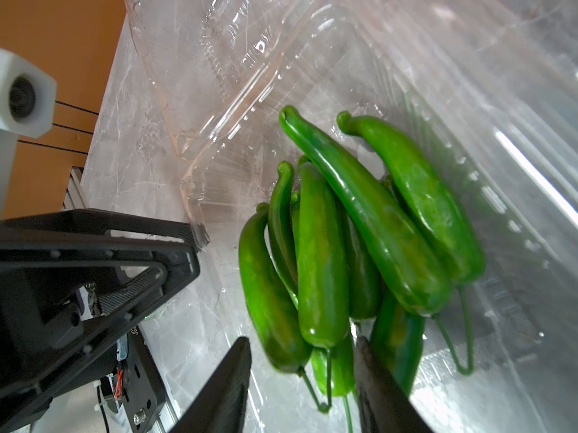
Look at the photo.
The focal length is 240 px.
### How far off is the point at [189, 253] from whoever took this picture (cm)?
13.5

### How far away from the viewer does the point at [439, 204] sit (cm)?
9.5

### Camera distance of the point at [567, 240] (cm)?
9.3

